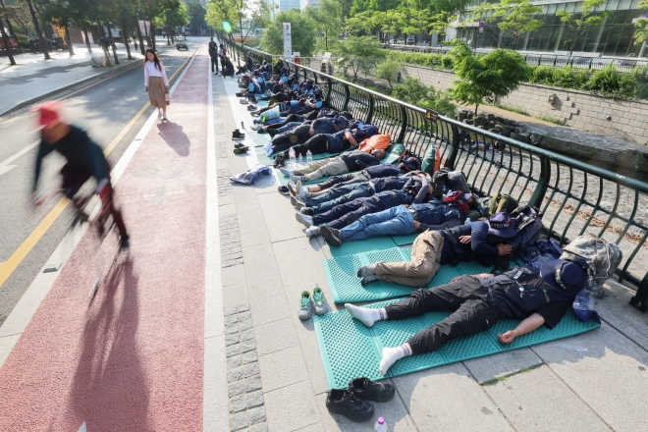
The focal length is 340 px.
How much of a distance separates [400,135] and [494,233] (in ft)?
13.6

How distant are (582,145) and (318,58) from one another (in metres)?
37.5

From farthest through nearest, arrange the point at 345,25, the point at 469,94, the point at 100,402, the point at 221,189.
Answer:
1. the point at 345,25
2. the point at 469,94
3. the point at 221,189
4. the point at 100,402

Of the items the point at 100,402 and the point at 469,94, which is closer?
the point at 100,402

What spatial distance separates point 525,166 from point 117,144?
13498 mm

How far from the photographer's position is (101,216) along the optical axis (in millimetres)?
4594

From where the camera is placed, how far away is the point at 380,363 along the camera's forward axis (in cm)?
292

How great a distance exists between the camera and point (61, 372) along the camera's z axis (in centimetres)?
295

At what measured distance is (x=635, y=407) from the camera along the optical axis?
2.63 metres

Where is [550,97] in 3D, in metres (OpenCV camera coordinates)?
(15.02, -7.85, 22.48)

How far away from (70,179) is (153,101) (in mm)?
7881

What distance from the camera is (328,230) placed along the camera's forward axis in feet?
15.1

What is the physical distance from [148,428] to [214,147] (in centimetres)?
724

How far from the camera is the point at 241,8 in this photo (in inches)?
1521

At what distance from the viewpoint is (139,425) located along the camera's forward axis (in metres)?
2.56

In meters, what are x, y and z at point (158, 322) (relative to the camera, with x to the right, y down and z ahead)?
(-1.69, 1.09, 3.47)

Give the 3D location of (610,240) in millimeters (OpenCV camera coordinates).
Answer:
(4473, 376, 5297)

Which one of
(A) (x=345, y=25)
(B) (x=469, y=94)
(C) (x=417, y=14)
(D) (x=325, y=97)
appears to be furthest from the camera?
(A) (x=345, y=25)

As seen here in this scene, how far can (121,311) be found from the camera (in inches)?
141

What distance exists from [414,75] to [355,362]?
39.8 metres

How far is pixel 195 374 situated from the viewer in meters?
2.94

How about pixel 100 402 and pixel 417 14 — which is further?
pixel 417 14

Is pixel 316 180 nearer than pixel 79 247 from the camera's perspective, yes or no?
No
